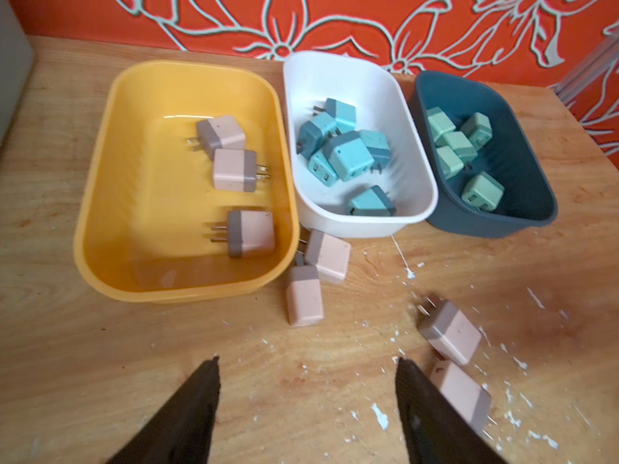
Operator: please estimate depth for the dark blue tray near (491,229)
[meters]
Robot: Around 0.318 m
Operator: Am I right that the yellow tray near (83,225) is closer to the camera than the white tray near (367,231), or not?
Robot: Yes
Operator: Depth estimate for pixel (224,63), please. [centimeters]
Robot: Around 40.0 cm
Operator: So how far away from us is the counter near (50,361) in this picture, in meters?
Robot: Around 0.201 m
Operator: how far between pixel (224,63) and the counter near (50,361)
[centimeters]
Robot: Around 40.3 cm
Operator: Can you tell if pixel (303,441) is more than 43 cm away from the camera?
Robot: No
